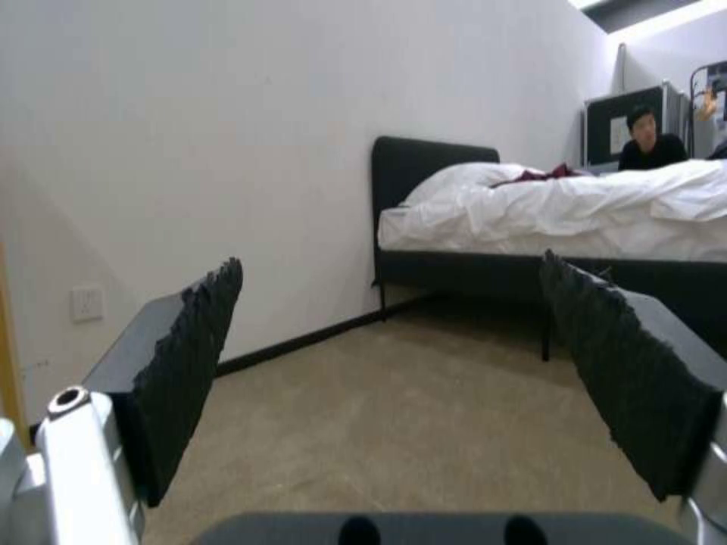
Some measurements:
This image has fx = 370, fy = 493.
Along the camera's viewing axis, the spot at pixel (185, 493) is 0.942 m out.
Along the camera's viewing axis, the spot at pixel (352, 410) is 1.268 m out.
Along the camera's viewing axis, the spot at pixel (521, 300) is 1.605 m out.
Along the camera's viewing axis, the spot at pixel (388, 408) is 1.260 m out.
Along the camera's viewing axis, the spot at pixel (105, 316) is 1.341 m out.
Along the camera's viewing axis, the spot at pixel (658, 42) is 4.337 m out.
